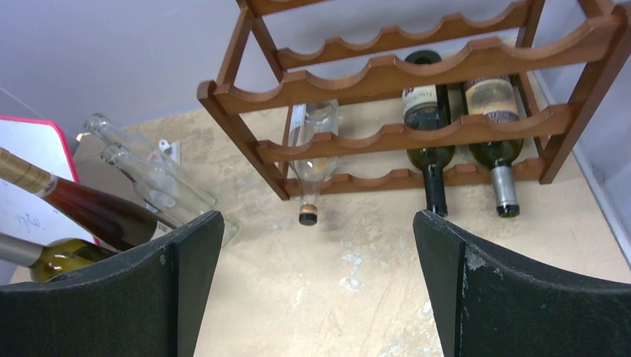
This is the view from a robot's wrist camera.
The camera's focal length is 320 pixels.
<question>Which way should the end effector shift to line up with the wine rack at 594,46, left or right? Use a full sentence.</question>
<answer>For alignment with the wine rack at 594,46, the direction of travel is right.</answer>
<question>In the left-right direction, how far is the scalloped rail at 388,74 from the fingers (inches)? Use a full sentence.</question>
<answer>The off-center distance of the scalloped rail at 388,74 from the gripper centerline is 2.8 in to the right.</answer>
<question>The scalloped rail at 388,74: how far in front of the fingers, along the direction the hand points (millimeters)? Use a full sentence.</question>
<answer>Counting only the direction the gripper points, the scalloped rail at 388,74 is ahead of the jaw tips by 211 mm.</answer>
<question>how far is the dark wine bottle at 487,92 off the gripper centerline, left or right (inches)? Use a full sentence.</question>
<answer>Laterally, the dark wine bottle at 487,92 lies away from the gripper tips by 9.9 in to the right.</answer>
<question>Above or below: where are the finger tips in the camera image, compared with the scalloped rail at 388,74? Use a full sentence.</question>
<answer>In the camera image, the finger tips are below the scalloped rail at 388,74.</answer>
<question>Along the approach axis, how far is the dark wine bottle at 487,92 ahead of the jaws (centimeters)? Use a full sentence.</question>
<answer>Ignoring sideways offset, the dark wine bottle at 487,92 is ahead of the fingertips along the approach axis by 32.7 cm.</answer>
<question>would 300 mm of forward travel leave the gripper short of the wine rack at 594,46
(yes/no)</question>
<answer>No</answer>
